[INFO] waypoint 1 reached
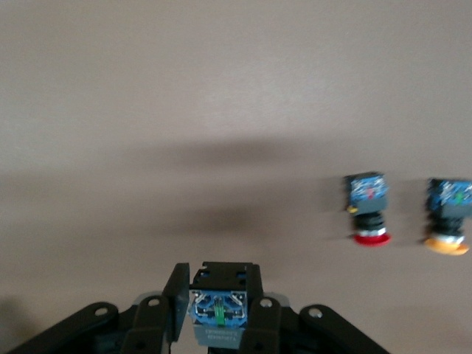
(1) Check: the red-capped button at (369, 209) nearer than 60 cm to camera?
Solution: yep
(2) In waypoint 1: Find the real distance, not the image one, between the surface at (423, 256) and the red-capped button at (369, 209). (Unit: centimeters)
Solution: It comes to 11.0 cm.
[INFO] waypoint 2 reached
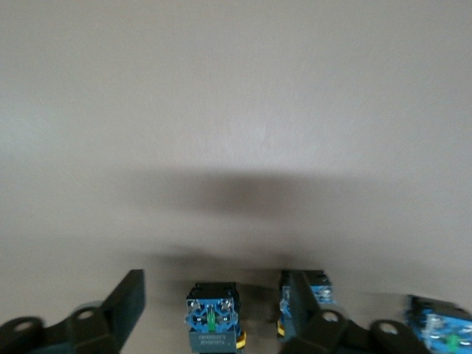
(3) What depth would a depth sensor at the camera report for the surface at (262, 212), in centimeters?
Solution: It's roughly 21.7 cm from the lens.
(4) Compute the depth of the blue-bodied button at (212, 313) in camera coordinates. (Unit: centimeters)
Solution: Maybe 19.6 cm.
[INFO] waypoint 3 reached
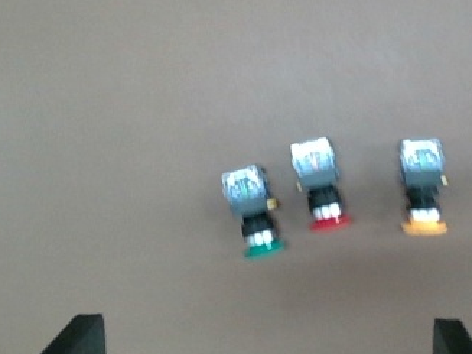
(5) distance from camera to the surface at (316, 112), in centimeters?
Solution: Estimated at 50.4 cm.
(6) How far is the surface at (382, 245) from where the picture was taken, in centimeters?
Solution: It's roughly 50.5 cm from the lens.
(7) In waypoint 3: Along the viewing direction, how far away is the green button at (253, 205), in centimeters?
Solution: Looks like 49.7 cm.
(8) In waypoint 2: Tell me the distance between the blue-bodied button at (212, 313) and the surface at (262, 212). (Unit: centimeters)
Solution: Around 7.9 cm, point to point.
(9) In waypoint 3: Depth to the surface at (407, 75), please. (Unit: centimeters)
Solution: The depth is 48.4 cm.
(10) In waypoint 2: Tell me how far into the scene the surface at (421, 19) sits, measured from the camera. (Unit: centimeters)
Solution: Close to 20.1 cm.
